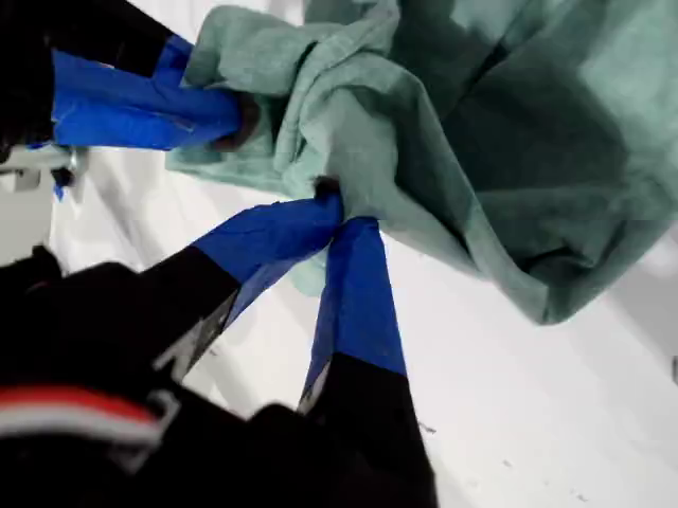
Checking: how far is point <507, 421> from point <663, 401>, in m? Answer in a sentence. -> The vector from point <507, 421> to point <663, 401> has a length of 0.085 m.
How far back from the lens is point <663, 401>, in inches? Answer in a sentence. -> Point <663, 401> sits 9.4 in from the camera.
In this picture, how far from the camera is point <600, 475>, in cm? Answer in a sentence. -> The range from the camera to point <600, 475> is 26.7 cm.
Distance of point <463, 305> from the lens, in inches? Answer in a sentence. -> Point <463, 305> lies at roughly 12.1 in from the camera.
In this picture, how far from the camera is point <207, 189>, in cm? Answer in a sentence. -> Measured from the camera, point <207, 189> is 52.0 cm away.
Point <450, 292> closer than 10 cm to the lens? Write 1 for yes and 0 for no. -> 0
